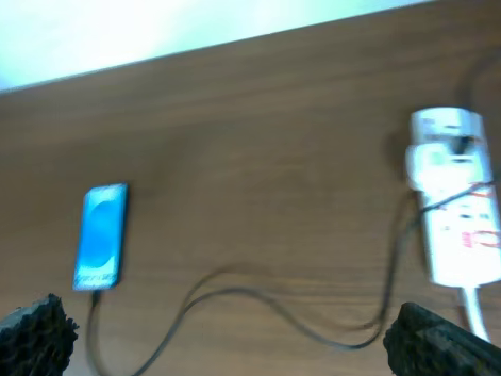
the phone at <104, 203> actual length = 0.160 metres.
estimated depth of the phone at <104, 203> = 0.548 metres.
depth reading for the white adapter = 0.365 metres.
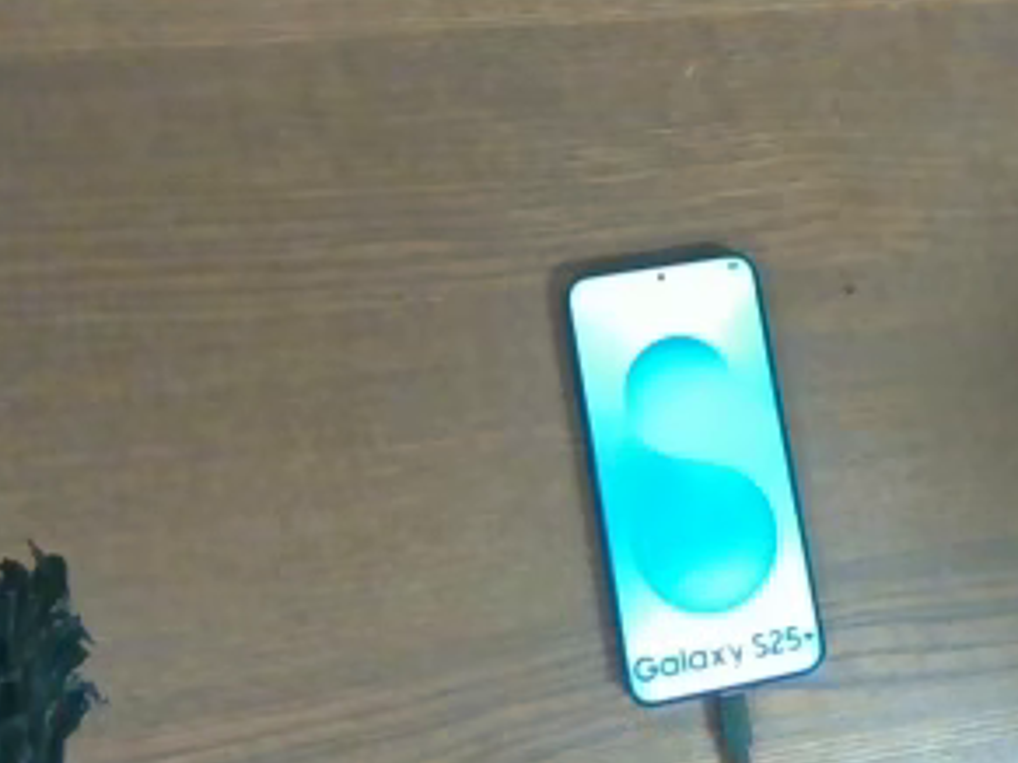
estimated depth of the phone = 0.422 metres.
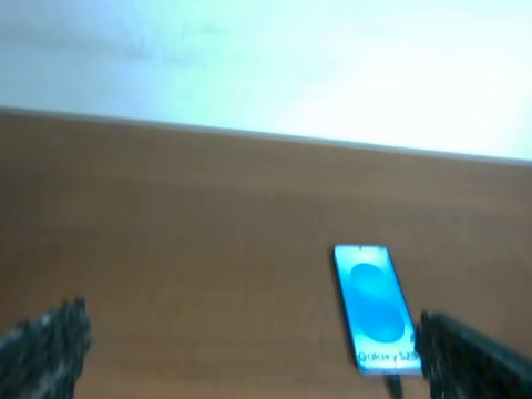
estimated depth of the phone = 0.397 metres.
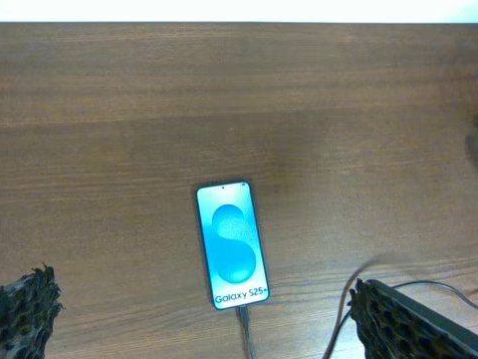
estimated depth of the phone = 0.422 metres.
